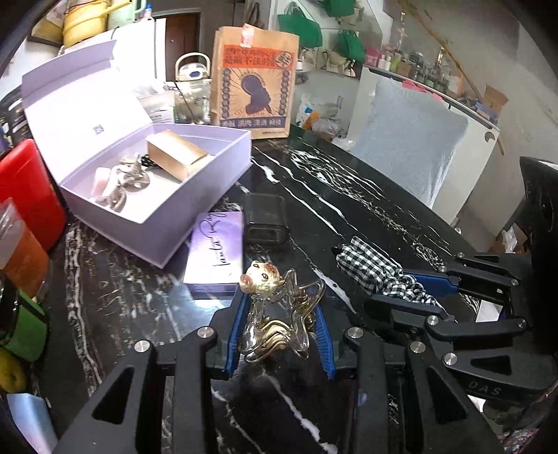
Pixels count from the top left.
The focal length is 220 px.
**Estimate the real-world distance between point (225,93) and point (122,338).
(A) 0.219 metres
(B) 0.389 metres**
B

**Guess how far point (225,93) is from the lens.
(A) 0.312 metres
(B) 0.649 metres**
A

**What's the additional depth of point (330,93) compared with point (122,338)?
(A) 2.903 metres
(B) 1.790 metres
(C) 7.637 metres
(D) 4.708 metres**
B

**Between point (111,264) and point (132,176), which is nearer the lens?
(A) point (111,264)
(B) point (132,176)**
A

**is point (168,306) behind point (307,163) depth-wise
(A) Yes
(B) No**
B

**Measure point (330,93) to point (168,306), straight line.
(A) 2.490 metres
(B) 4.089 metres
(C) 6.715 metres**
A

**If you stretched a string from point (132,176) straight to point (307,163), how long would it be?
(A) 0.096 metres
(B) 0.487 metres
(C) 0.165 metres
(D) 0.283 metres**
D

